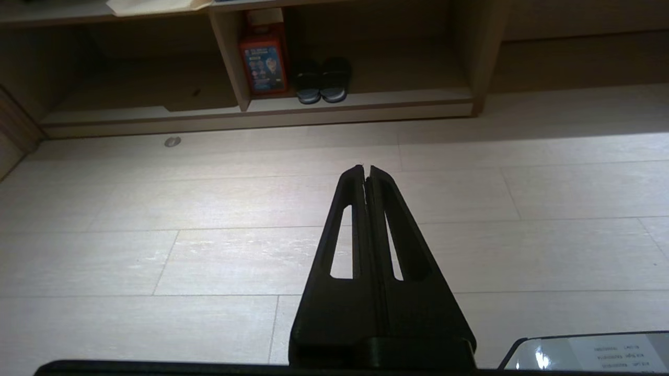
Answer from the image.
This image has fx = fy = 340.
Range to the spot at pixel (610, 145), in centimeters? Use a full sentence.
The spot at pixel (610, 145) sits 102.7 cm from the camera.
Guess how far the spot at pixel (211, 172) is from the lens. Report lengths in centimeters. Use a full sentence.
The spot at pixel (211, 172) sits 109.5 cm from the camera.
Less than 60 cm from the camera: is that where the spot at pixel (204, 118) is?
No.
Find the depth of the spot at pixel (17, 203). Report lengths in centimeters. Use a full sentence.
Relative to the camera, the spot at pixel (17, 203) sits at a depth of 107.5 cm.
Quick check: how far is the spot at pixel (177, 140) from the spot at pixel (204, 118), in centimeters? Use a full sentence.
The distance of the spot at pixel (177, 140) from the spot at pixel (204, 118) is about 13.2 cm.
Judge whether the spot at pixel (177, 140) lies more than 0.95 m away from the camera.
Yes.
